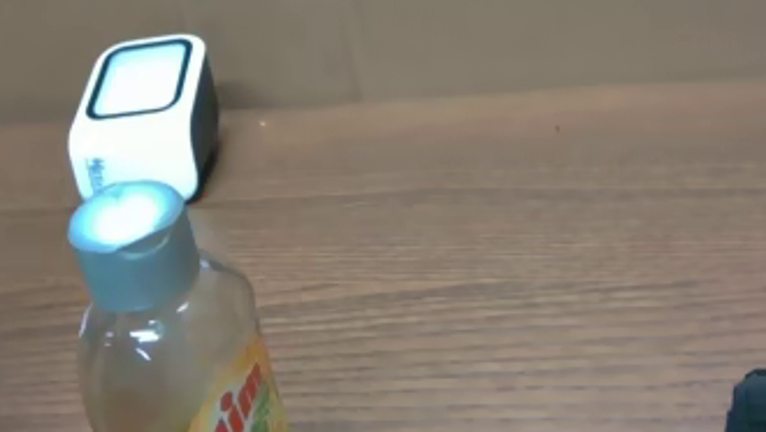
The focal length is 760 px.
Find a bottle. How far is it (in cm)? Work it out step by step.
Pixel: (182, 402)
Edge pixels: (84, 406), (265, 352)
Size in the image = √((265 − 84)² + (406 − 352)²) = 189 px
True size ≈ 5.2 cm
Depth = focal length × true size / size in the image = 760 × 5.2 / 189 = 20.9 cm
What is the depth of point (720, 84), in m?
0.581
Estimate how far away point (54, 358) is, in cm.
40.6
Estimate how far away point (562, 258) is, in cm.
41.6
